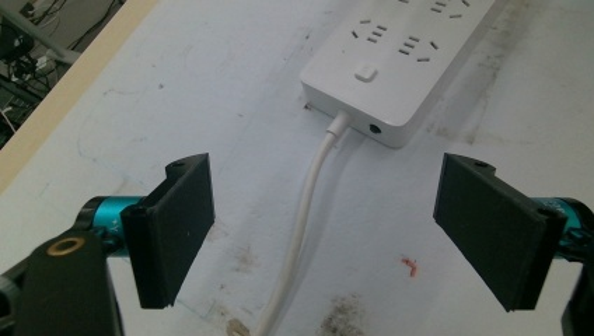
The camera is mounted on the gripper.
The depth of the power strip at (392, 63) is 20.4 centimeters.
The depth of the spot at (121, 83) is 31.5 centimeters.
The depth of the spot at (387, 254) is 18.6 centimeters.
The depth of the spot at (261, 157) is 23.5 centimeters.
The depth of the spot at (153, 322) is 20.5 centimeters.
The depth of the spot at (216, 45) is 30.0 centimeters.
